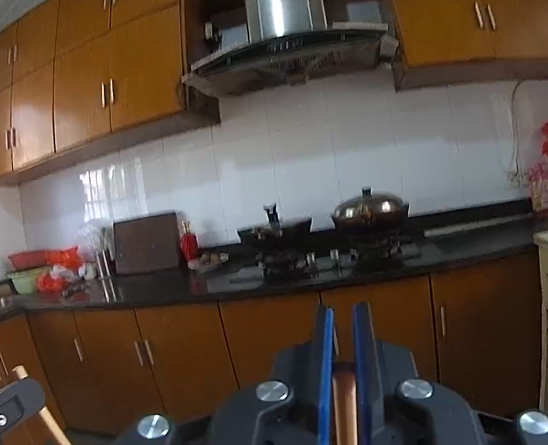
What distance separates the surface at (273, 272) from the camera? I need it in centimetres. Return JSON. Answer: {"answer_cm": 146}
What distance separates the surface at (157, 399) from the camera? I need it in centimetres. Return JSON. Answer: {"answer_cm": 147}
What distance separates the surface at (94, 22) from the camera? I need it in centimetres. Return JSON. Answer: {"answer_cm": 161}
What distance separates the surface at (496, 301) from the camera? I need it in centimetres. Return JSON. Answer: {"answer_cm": 113}
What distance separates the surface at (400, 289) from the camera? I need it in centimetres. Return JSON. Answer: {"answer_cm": 121}
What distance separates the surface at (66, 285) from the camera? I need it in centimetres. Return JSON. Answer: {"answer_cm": 193}
